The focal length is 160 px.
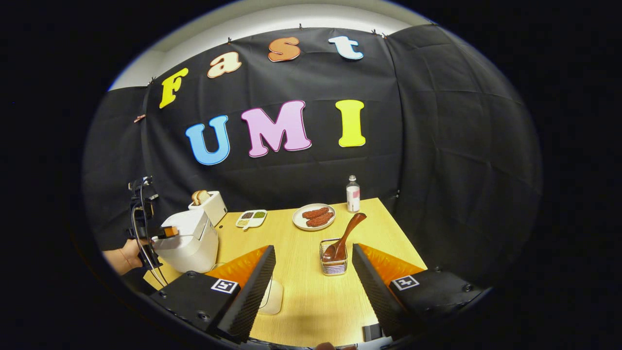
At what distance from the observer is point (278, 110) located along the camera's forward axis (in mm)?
740

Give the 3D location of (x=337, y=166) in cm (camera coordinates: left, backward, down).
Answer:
(-14.5, -85.8, -7.4)

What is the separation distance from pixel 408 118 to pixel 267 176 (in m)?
0.938

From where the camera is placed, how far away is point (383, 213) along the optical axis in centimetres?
62.9

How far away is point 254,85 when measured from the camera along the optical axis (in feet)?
2.224

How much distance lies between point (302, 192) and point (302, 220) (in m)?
0.246

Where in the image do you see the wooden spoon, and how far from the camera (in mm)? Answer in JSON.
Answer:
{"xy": [354, 222], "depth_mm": 372}

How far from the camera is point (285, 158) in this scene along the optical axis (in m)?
0.829

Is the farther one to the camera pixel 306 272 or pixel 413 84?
pixel 413 84

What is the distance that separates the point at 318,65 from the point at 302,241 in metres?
1.024

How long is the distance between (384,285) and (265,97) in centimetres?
91.2

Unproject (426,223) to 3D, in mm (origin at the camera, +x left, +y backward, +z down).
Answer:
(-699, -715, 308)

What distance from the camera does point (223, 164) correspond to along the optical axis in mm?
818

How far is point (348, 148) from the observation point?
2.717 feet

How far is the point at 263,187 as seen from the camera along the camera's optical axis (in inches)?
34.61

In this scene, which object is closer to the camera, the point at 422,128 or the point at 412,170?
the point at 422,128

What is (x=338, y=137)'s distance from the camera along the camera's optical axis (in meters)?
0.808

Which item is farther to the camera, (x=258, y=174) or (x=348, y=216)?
(x=258, y=174)
